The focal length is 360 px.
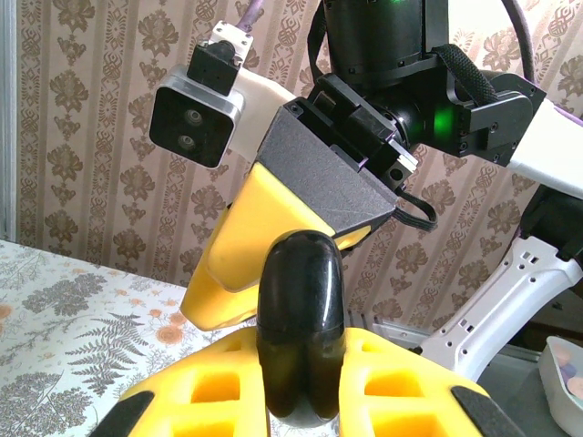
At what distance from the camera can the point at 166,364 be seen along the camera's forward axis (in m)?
0.50

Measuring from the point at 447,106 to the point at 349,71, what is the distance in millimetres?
71

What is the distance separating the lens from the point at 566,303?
4.118 feet

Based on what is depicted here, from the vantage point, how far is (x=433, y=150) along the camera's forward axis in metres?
0.65

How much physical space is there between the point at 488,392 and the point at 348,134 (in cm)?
68.4

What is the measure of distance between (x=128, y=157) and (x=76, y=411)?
431 millimetres

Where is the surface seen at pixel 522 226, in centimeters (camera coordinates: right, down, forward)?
(27.1, 0.9, 41.8)

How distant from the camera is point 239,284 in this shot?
11.6 cm

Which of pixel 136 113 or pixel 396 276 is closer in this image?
pixel 136 113

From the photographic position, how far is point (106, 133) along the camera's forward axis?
651 mm

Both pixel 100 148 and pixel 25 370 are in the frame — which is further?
pixel 100 148

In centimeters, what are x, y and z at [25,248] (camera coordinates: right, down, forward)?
(-50.0, 5.6, 65.3)

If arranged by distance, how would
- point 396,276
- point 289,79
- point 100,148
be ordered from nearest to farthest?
point 289,79
point 100,148
point 396,276

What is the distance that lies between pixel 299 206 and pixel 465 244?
0.69 meters

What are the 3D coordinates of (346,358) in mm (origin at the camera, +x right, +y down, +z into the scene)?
(11, 29, 73)

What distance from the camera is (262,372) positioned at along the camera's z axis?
7.4cm

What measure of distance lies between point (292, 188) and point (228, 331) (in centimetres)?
53.2

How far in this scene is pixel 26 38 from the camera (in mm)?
598

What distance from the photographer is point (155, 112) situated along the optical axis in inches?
7.00

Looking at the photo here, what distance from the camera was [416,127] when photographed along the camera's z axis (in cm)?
23.7

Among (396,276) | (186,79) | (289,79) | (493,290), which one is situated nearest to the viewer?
(186,79)

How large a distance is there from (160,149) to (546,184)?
1.948 feet

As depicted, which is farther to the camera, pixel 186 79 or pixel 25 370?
pixel 25 370
